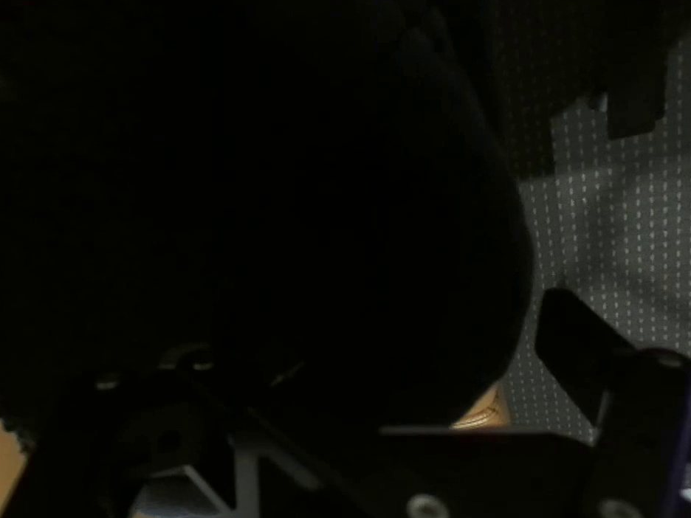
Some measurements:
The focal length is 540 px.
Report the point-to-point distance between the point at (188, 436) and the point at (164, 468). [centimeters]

0.9 centimeters

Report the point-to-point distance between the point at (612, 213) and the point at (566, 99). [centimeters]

27.4 centimeters

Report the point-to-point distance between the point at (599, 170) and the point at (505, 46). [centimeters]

32.5 centimeters

